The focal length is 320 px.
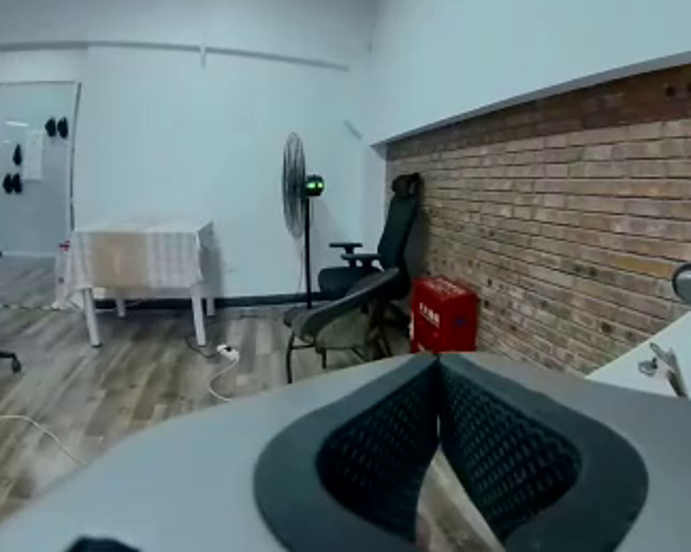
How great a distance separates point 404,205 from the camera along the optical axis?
80.58 inches

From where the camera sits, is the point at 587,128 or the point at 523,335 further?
the point at 523,335

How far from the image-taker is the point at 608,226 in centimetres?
79.1

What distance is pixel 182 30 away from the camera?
2.08 meters

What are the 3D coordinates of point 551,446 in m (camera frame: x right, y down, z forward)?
(0.045, 0.043, 0.064)

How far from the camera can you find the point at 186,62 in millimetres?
2170

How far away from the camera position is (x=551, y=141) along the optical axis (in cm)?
96.1

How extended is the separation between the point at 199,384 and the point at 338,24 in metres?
2.86

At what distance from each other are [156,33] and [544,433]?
3.16m

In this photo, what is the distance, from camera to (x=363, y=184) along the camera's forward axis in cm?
270.9

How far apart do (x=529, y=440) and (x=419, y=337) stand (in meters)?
1.78

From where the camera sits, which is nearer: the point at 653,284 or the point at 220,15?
the point at 653,284

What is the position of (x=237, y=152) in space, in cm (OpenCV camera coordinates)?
(-88.5, -93.7, 245.7)

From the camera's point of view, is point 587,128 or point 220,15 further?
point 220,15

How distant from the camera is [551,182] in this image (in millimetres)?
994

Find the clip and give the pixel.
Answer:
(662,369)

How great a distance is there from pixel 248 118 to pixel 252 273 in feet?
4.11

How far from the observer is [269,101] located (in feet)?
7.86
